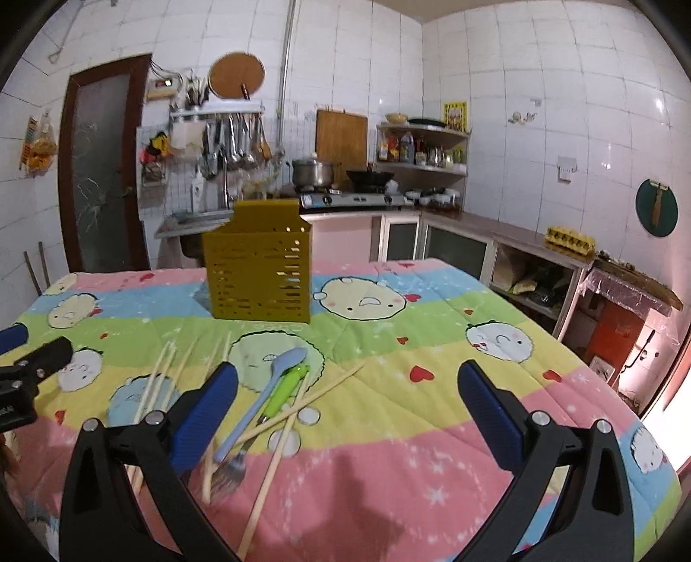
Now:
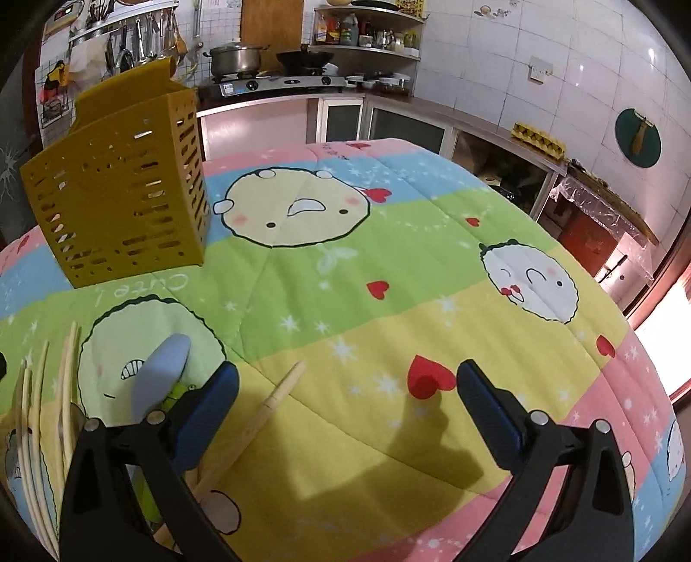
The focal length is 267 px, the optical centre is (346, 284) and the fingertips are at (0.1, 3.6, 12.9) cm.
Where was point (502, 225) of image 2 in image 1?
[487, 313]
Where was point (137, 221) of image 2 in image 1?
[277, 291]
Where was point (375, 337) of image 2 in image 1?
[397, 357]
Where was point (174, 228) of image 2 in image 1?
[299, 300]
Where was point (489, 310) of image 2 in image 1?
[462, 352]
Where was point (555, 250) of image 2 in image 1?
[522, 324]
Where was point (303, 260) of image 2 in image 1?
[366, 326]
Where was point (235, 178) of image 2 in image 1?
[326, 280]
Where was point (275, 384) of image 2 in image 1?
[346, 370]
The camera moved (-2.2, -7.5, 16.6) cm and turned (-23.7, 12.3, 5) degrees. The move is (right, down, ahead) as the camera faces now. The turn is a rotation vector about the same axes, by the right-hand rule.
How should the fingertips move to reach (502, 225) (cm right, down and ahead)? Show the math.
Match in image 1: (487, 313)
Lens distortion: large, but it has little effect on this depth
Without the rotation = (487, 313) rotated by (23.7, -12.3, -5) degrees = (422, 192)
Disparity in x = 422 - 502 = -80 px
Pixels from centre = 422 - 346 = 76 px
Depth = (focal length × move right - pixels from centre × move ahead) / disparity = (267 × (-2.2) - 76 × 16.6) / (-80) = (-587.4 - 1261.6) / (-80) = -1849 / (-80) = 23.1 cm
Right of the camera ≈ 15.7 cm
Down from the camera ≈ -5.8 cm
From the fingertips = (right, down, depth) - fingertips = (15.7, -5.8, 23.1) - (0.1, 3.6, 12.9) = (15.6, -9.4, 10.2) cm
Between the fingers? no
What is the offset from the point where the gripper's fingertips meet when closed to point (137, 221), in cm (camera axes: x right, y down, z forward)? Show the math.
Match in image 1: (277, 291)
Lens distortion: too large to triangulate
Estimated depth ≈ 14.3 cm
Right of the camera ≈ -14.9 cm
Down from the camera ≈ -4.5 cm
From the fingertips = (right, down, depth) - fingertips = (-14.9, -4.5, 14.3) - (0.1, 3.6, 12.9) = (-15.0, -8.1, 1.4) cm
Between the fingers? no
